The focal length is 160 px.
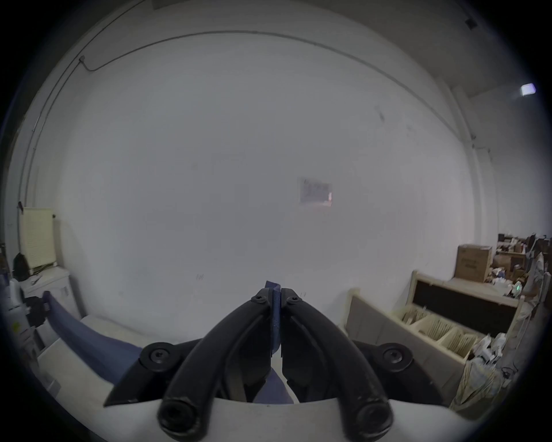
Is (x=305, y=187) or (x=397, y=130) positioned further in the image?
(x=397, y=130)

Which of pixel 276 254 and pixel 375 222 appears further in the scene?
pixel 375 222

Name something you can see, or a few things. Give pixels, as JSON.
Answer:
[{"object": "shirt", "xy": [90, 338]}]

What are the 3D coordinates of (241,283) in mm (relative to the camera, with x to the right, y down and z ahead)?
(-196, 349, 871)

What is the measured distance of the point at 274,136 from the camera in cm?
89.5

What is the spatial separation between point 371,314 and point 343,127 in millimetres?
1216

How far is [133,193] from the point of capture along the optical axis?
0.74 meters

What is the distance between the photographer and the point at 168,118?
76.0 centimetres

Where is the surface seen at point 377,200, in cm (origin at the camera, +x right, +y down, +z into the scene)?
(74.1, -15.5, 104.3)

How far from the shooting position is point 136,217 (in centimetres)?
74.4

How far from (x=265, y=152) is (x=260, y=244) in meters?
0.53

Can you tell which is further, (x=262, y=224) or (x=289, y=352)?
(x=262, y=224)

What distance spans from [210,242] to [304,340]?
860 millimetres

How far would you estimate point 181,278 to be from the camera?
2.638 ft

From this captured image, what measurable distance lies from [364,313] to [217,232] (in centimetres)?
95.1

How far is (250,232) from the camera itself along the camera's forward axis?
34.62 inches

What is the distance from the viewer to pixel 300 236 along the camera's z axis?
3.062 feet

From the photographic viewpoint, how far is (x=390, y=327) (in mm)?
536
